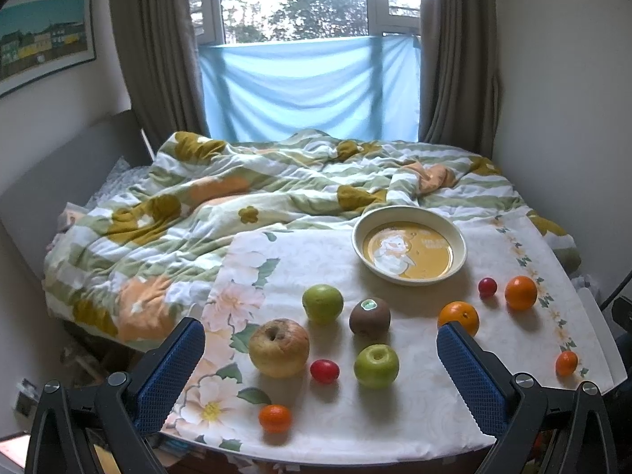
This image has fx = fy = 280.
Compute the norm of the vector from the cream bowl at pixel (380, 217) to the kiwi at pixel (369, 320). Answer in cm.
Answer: Approximately 24.3 cm.
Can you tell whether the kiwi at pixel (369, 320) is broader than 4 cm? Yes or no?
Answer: Yes.
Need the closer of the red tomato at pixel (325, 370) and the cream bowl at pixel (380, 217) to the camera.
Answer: The red tomato.
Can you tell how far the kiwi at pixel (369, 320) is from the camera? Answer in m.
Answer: Approximately 0.325 m.
